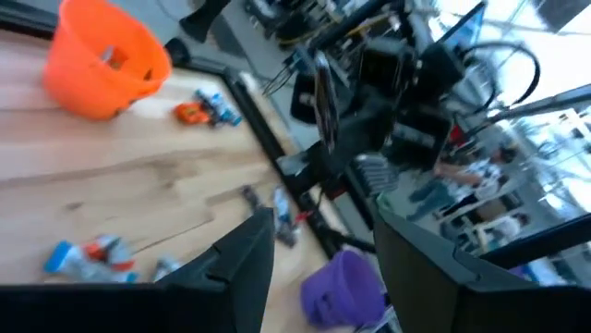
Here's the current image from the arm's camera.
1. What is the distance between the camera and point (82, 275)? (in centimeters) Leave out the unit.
32.2
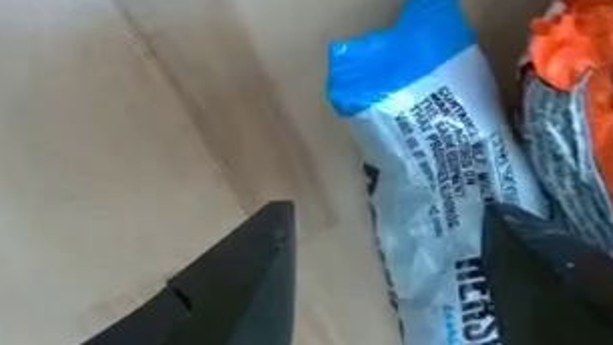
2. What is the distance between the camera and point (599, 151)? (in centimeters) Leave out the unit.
9.6
